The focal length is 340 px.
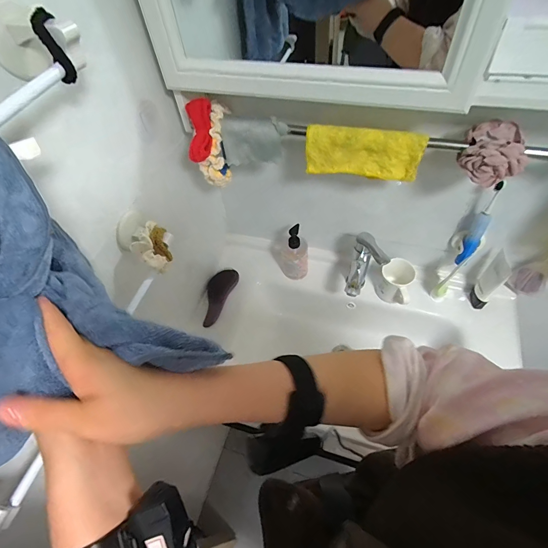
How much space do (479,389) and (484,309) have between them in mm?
693

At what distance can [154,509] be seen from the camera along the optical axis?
9.40 inches

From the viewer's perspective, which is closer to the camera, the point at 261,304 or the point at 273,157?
the point at 273,157

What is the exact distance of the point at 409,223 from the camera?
0.846m

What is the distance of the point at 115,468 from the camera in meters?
0.270

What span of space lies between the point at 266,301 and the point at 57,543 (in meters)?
0.775

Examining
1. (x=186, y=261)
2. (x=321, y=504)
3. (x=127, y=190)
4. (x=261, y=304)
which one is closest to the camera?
(x=321, y=504)

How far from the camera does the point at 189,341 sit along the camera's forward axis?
0.281 m

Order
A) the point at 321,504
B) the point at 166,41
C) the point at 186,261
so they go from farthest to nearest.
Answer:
the point at 186,261, the point at 166,41, the point at 321,504

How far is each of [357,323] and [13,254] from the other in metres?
0.824

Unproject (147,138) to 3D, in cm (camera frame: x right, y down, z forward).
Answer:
(-22.5, -24.0, 59.8)

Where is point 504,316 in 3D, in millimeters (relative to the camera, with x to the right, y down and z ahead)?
(584, 107, 855)

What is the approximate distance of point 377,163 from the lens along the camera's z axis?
594mm

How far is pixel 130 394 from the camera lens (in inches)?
9.76

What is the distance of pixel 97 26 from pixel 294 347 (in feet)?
2.733

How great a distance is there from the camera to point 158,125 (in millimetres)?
617

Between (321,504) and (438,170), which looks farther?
(438,170)

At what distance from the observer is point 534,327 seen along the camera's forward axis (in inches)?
42.79

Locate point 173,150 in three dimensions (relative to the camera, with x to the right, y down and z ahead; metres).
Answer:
(-0.209, -0.255, 0.697)

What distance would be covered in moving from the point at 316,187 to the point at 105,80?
1.661ft

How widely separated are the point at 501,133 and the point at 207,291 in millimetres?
725

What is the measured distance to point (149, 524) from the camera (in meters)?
0.239

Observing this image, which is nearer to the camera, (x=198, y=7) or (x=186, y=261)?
(x=198, y=7)
